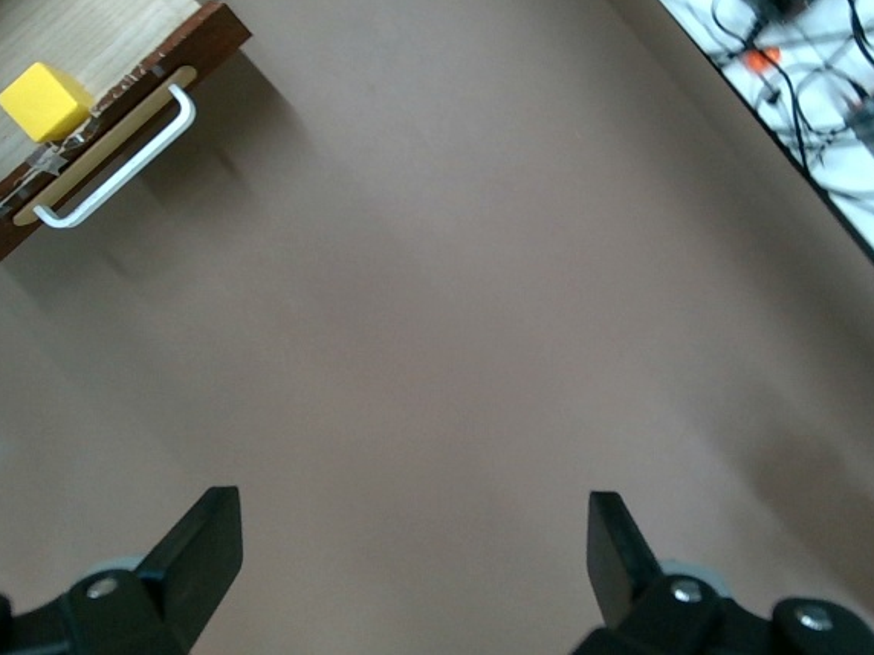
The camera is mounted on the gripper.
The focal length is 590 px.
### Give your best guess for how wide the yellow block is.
6.0 cm

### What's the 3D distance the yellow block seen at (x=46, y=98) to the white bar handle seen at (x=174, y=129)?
10.1 cm

